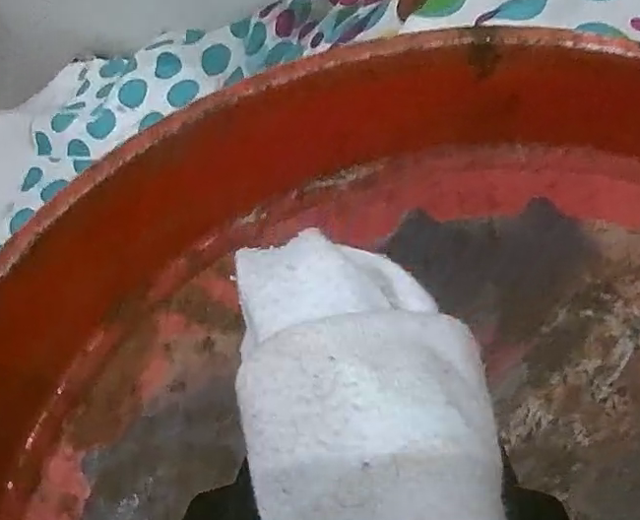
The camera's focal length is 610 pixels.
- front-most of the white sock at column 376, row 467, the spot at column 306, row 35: the white sock at column 376, row 467
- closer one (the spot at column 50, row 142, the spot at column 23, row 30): the spot at column 50, row 142
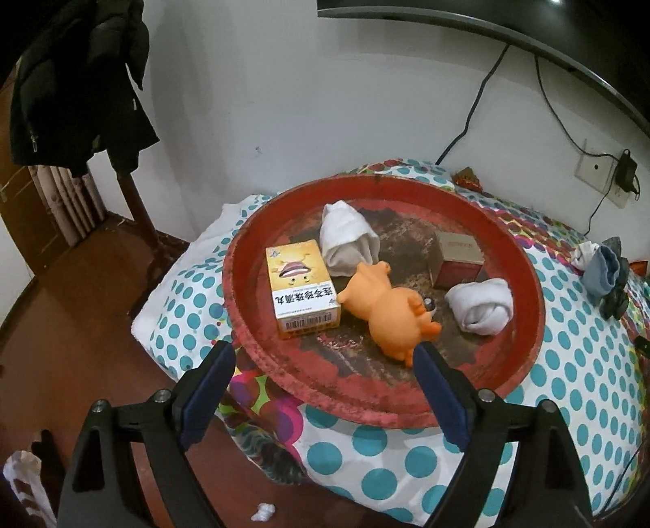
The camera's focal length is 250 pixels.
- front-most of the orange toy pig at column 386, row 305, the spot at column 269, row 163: the orange toy pig at column 386, row 305
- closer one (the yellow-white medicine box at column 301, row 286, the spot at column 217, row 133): the yellow-white medicine box at column 301, row 286
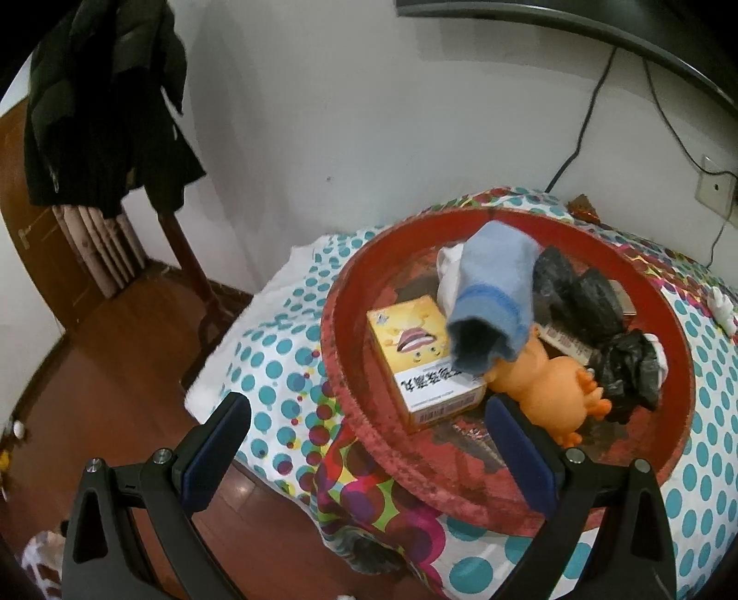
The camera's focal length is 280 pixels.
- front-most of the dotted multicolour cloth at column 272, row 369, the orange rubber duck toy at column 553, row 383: the orange rubber duck toy
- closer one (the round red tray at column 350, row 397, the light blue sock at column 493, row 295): the light blue sock
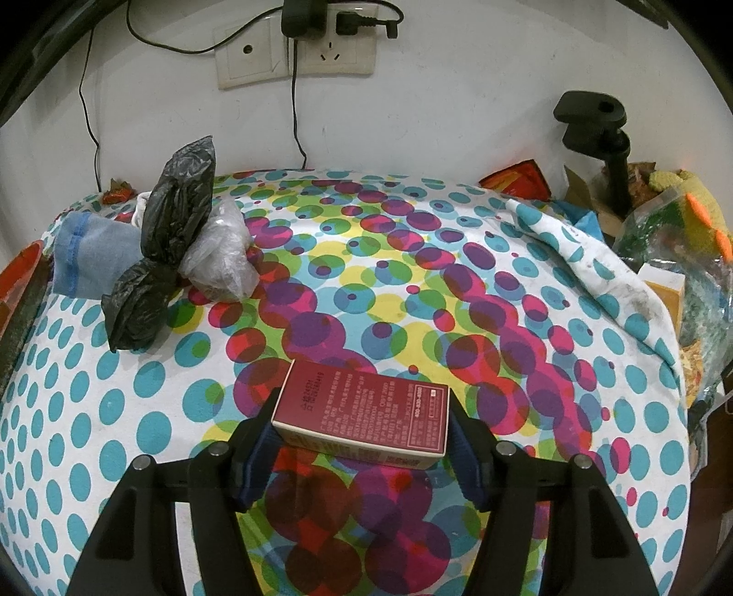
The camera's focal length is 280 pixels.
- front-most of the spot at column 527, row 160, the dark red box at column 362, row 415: the dark red box at column 362, row 415
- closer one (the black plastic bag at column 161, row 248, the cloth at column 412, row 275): the black plastic bag
